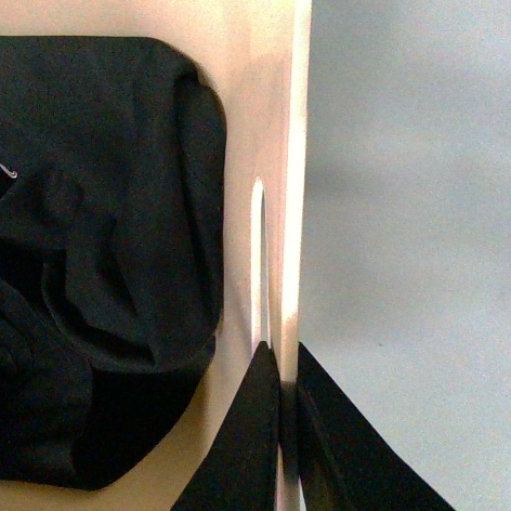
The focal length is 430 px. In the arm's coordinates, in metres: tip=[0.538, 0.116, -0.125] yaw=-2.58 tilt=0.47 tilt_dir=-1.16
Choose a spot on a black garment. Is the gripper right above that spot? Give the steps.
Black garment: at (54, 250)
Spot straight below the gripper: (221, 268)
Gap right in the image: about -0.095 m
Gap up in the image: about 0.016 m
Image right, in the arm's axes = (cos(yaw), sin(yaw)) = (cos(-2.58), sin(-2.58)) = (-0.846, -0.533)
Image up, in the arm's axes = (-sin(yaw), cos(yaw)) = (0.533, -0.846)
Move = gap right * image right + gap up * image up = -0.095 * (-0.846, -0.533) + 0.016 * (0.533, -0.846) = (0.089, 0.037) m
New position = tip + move = (0.538, 0.116) + (0.089, 0.037) = (0.627, 0.153) m
Distance to move = sqrt(0.089^2 + 0.037^2) = 0.096 m
Lined up (within 0.02 m)? 0.096 >= 0.02, so no
